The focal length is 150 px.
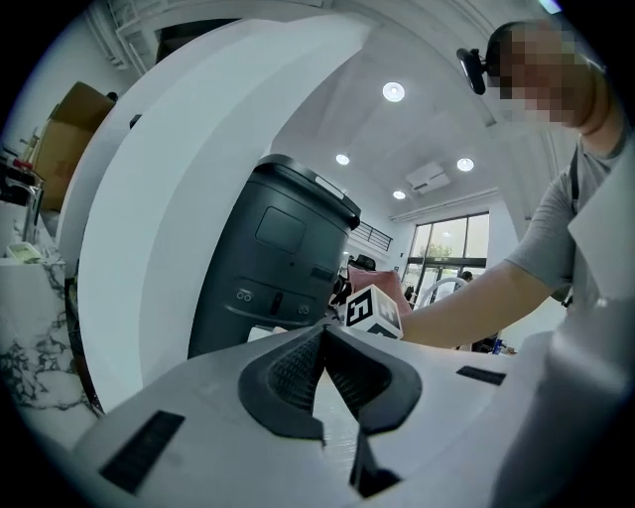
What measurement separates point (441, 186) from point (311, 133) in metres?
5.270

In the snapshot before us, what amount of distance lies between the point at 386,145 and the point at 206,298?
6106 mm

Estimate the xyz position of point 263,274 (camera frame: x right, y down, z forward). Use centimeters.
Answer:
(-18.7, 7.0, 48.4)

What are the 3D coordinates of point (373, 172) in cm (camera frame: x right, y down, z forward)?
(224.7, -336.6, 554.2)

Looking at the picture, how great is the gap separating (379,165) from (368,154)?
609 millimetres

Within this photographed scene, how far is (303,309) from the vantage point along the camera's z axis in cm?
57.0

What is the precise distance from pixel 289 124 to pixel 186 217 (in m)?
6.846

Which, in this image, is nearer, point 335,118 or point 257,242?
point 257,242

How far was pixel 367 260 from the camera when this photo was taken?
2.203m

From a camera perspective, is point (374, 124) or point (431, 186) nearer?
point (374, 124)

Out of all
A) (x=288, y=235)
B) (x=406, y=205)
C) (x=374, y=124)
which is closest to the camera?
(x=288, y=235)

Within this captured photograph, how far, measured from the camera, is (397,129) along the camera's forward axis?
3580 mm

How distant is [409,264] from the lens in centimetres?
596.9

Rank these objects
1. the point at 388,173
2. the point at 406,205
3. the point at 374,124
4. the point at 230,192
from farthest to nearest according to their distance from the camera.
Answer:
the point at 406,205
the point at 388,173
the point at 374,124
the point at 230,192

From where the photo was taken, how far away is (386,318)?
0.601 ft

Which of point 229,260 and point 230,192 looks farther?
point 229,260

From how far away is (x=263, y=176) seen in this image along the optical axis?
47.2cm

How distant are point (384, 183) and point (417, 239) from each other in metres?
2.907

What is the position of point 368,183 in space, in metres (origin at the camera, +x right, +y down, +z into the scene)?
(2.213, -3.158, 6.160)

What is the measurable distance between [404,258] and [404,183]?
323.5cm

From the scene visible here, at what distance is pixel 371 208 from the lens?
262.84 inches

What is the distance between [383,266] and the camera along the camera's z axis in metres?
6.802

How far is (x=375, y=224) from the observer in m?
6.658
